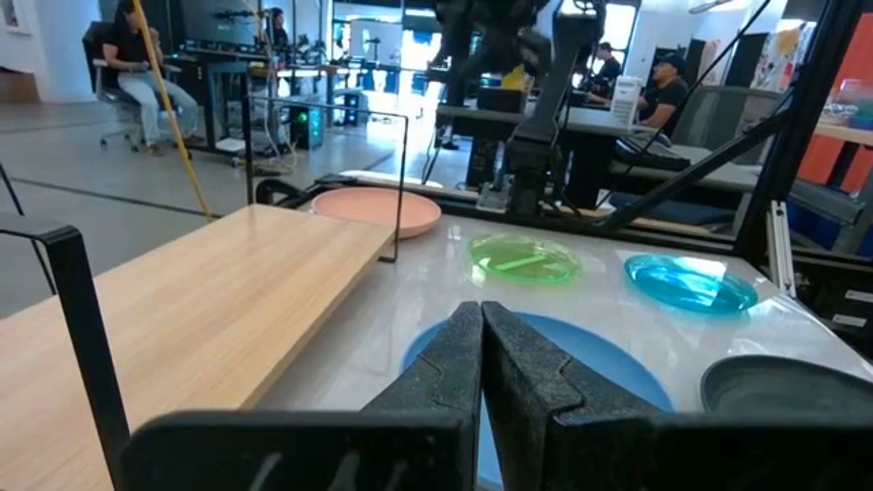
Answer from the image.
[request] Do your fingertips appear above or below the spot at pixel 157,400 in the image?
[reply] In the image, the fingertips are above the spot at pixel 157,400.
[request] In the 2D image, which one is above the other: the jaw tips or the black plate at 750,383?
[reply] The jaw tips appear above the black plate at 750,383 in the 2D image.
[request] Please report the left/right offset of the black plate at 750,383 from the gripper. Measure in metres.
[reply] For the black plate at 750,383: 0.254 metres right.
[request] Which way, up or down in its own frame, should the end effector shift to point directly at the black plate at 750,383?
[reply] You'd move down.
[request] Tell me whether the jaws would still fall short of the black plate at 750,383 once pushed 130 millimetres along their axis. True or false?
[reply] True.
